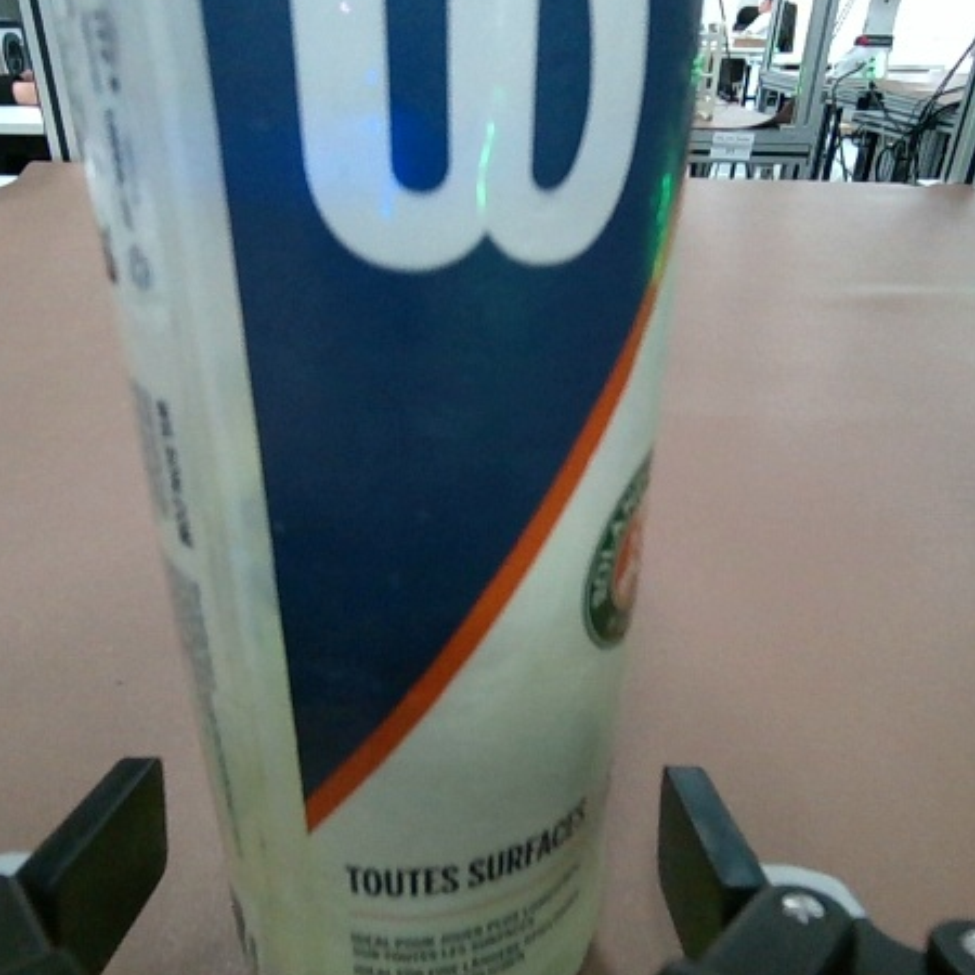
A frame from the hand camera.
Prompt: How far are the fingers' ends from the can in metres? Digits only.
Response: 0.126

